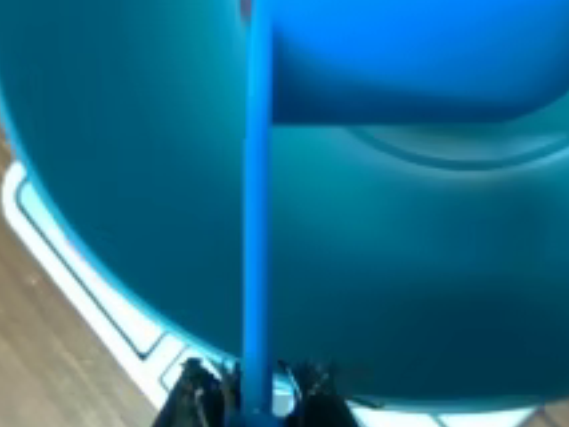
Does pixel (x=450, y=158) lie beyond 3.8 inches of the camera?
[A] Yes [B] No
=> A
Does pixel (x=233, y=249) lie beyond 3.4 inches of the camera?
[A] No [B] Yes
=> B
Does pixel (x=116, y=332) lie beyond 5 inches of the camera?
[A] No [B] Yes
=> B
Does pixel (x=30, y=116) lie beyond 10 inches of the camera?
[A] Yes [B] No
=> B
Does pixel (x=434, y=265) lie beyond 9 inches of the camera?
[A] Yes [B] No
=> B
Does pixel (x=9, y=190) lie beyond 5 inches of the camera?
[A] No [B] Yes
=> B
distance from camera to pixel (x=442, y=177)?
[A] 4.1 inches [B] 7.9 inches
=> B
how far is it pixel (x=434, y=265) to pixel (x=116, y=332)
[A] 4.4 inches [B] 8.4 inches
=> A
